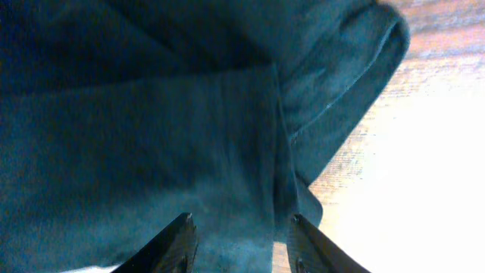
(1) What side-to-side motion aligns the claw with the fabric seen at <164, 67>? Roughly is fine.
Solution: Roughly 4 cm to the left.
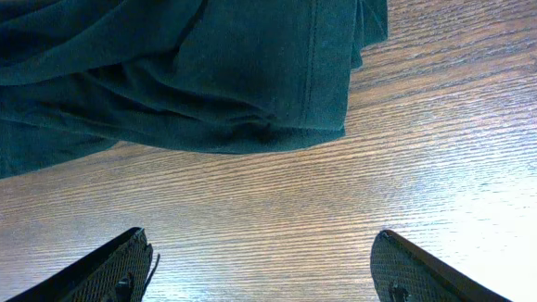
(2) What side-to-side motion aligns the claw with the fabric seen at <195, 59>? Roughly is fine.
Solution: Roughly 4 cm to the left.
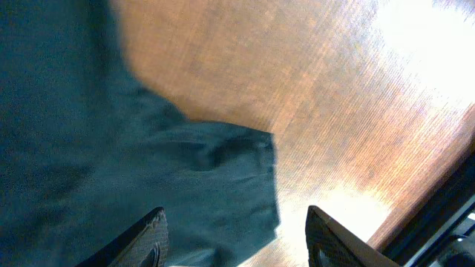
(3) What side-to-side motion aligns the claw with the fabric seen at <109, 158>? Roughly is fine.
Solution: Roughly 8 cm to the left.
